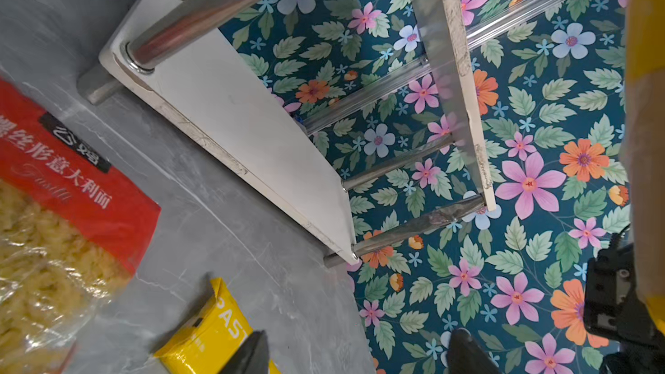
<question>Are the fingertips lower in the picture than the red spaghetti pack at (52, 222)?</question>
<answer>Yes.</answer>
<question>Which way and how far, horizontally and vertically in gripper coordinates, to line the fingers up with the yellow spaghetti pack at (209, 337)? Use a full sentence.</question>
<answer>In the end effector's frame, pointing the fingers straight at the yellow spaghetti pack at (209, 337) calls for a shift of 14.4 cm left and 17.2 cm down.</answer>
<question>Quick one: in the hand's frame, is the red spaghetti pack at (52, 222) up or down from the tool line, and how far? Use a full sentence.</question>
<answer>In the gripper's frame, the vertical correction needed to align with the red spaghetti pack at (52, 222) is 2.2 cm down.</answer>
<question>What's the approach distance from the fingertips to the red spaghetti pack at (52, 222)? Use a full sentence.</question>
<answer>Depth-wise, along the approach, the red spaghetti pack at (52, 222) lies in front of the fingers by 9.7 cm.</answer>
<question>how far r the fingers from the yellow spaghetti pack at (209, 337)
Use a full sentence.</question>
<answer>Measured at the fingertips, my distance to the yellow spaghetti pack at (209, 337) is 26.2 cm.</answer>
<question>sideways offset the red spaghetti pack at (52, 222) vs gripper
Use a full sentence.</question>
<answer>The left/right gap between the gripper fingers and the red spaghetti pack at (52, 222) measures 19.1 cm left.</answer>
